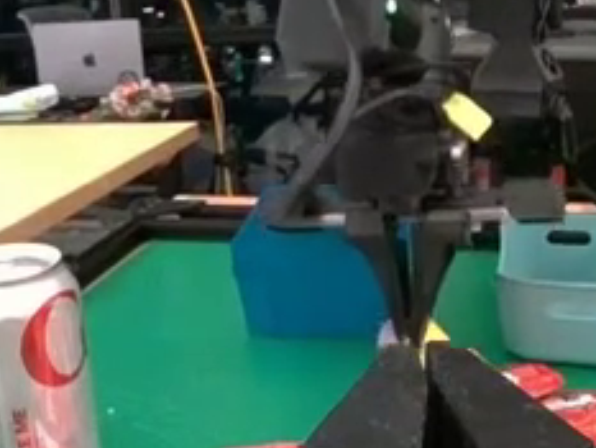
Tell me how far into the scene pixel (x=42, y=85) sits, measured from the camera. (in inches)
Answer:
99.4 inches
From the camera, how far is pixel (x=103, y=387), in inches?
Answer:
20.6 inches
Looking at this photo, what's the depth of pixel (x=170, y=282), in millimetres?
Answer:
702 millimetres
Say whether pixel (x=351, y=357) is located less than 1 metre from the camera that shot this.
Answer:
Yes
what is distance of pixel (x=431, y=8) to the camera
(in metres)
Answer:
0.470 metres
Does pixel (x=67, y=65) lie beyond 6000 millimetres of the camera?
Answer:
No
